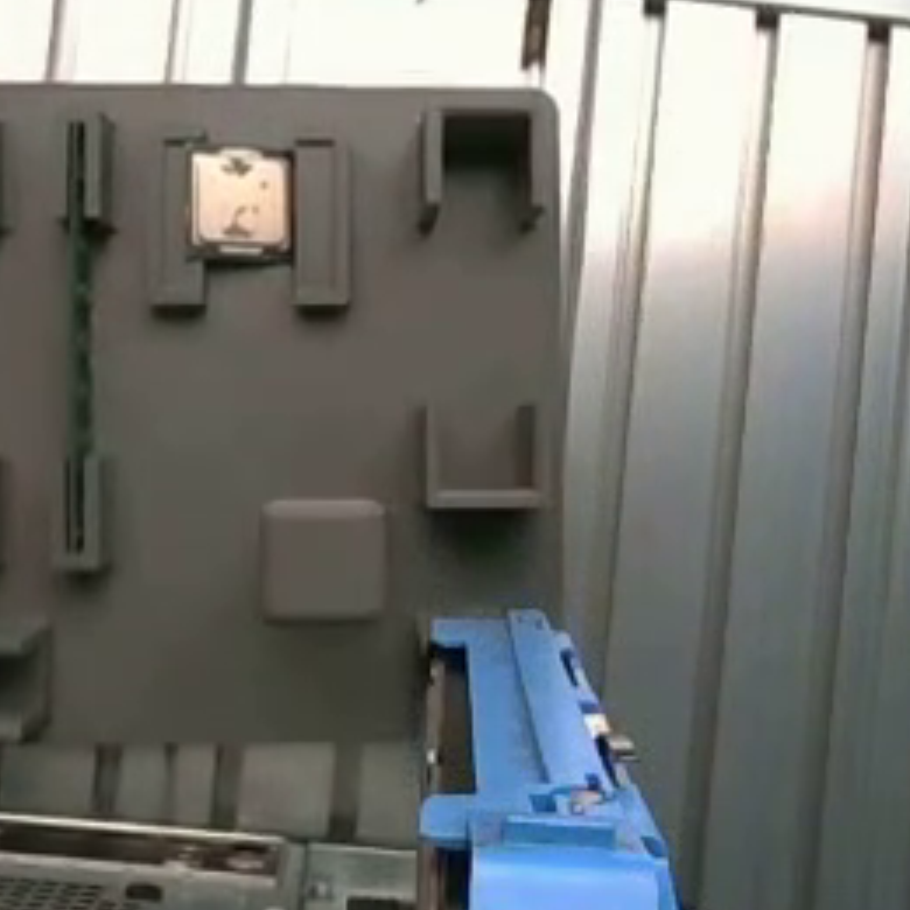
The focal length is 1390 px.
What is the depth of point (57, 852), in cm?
41.7
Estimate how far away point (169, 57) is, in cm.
46.9
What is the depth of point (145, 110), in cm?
45.7
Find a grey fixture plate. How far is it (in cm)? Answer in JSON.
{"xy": [246, 407], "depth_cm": 45.9}
